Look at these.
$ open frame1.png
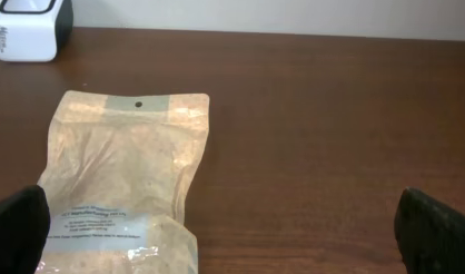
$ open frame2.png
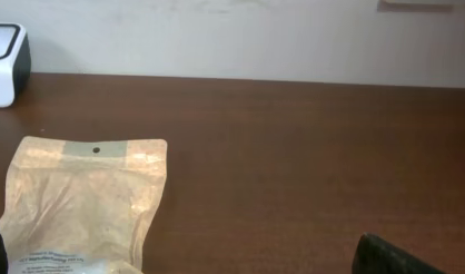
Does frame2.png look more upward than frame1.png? yes
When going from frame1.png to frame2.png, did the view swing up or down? up
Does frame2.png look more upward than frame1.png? yes
